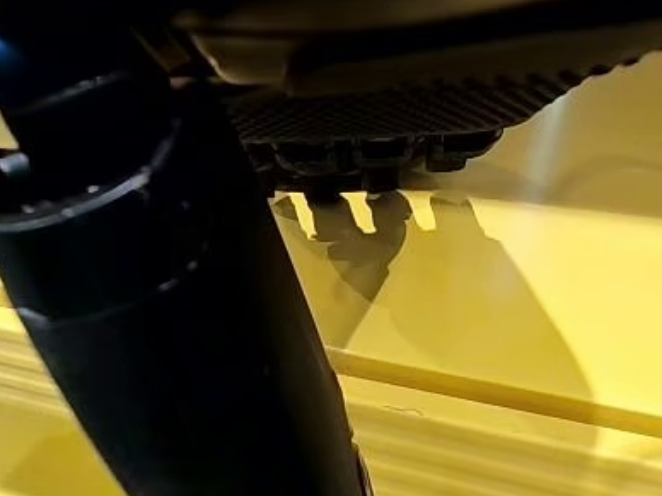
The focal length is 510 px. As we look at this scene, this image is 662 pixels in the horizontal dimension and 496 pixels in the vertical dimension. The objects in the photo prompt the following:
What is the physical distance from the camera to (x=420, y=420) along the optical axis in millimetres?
106

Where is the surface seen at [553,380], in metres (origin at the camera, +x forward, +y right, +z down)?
(0.106, 0.047, 0.028)

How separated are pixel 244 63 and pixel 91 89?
16 mm

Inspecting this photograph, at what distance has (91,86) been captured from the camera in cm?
5.2

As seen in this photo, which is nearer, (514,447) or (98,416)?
(98,416)

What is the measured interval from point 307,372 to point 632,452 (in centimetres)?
7.3

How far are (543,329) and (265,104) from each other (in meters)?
0.082

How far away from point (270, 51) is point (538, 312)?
3.72 inches

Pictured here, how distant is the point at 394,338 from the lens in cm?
12.0

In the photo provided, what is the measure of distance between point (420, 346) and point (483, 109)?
0.189 feet

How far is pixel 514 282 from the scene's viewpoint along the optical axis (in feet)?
0.435

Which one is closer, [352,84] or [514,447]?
[352,84]

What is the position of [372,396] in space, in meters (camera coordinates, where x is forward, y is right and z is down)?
(0.111, 0.009, 0.033)

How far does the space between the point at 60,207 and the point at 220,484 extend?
3.6 centimetres

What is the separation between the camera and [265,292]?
2.37 inches

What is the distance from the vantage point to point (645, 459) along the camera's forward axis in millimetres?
95

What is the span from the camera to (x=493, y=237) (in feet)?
0.486

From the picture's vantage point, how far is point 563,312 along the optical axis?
122 mm

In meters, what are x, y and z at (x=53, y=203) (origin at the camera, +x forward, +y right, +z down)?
(0.052, -0.027, -0.004)

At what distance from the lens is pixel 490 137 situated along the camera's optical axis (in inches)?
4.01

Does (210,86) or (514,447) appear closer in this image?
(210,86)
